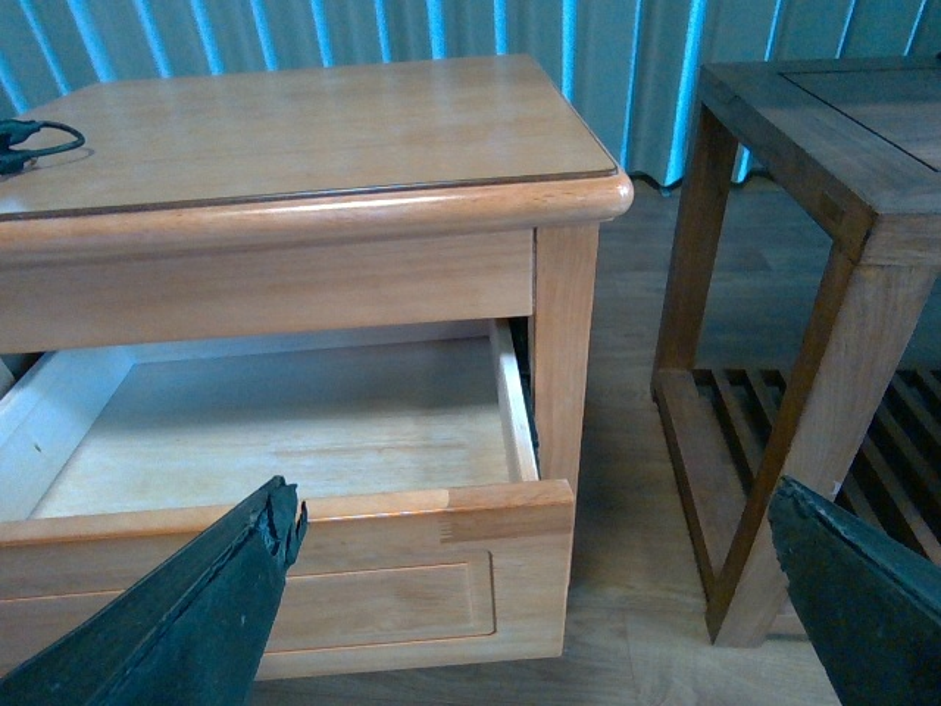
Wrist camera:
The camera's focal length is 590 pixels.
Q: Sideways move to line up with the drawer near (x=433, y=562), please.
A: left by 2.7 centimeters
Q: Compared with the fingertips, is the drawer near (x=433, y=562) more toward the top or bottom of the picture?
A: bottom
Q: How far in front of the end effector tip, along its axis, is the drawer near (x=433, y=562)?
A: 12.3 centimeters
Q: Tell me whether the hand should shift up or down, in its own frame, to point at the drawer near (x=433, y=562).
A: down
